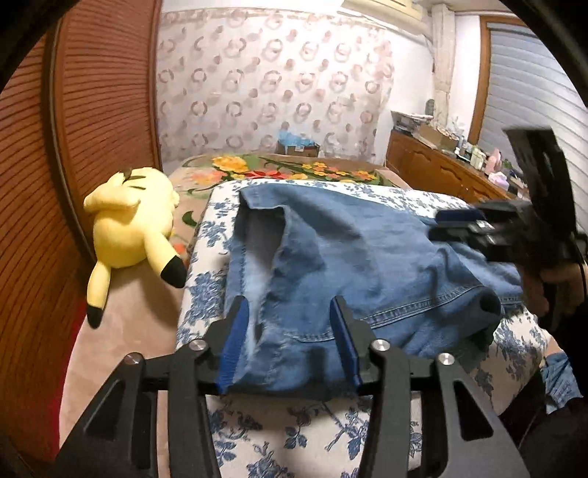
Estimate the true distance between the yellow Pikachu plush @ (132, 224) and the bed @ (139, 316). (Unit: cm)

Roughly 20.1 cm in a straight line.

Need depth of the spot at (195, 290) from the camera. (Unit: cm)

Roughly 21.8 cm.

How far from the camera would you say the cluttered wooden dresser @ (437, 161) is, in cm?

That's 149.1 cm.

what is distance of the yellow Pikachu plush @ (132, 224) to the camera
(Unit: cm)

Around 41.7 cm.

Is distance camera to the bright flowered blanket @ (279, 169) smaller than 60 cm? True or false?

False.

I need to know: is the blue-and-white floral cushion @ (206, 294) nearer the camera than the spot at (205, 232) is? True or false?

True.

